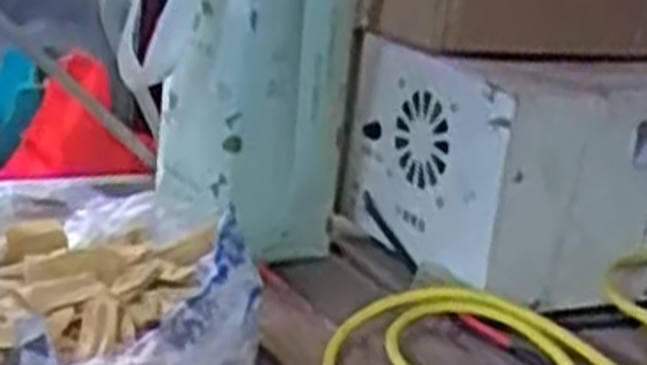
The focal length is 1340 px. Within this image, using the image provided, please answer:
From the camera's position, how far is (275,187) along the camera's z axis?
1019 mm

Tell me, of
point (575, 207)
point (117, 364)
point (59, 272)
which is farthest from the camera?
point (575, 207)

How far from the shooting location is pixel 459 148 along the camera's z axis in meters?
0.98

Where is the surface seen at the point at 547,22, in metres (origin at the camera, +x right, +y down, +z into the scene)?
(0.170, -0.122, 1.023)

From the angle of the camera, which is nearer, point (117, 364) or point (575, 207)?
point (117, 364)

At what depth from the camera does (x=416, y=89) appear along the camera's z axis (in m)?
1.02

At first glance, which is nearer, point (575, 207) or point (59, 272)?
point (59, 272)

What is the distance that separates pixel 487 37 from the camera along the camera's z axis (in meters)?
1.00

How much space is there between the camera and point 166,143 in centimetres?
101.8

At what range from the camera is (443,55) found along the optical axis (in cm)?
100.2

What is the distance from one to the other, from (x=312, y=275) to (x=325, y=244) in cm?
2.9

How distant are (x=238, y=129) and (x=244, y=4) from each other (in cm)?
9.2

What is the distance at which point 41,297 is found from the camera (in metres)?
0.79

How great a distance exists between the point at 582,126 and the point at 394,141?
169 mm

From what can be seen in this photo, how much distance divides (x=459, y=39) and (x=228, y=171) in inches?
7.73

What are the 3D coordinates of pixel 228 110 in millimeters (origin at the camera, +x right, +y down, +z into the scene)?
(-70, -53, 986)

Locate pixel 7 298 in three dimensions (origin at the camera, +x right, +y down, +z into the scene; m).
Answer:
(-0.185, 0.068, 0.783)

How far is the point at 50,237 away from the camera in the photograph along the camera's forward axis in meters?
0.87

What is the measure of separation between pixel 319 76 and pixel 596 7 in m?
0.22

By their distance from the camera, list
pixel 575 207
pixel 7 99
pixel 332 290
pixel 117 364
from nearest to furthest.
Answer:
pixel 117 364
pixel 575 207
pixel 332 290
pixel 7 99

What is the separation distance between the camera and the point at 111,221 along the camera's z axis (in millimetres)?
895

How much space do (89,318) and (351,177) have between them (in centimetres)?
35.9
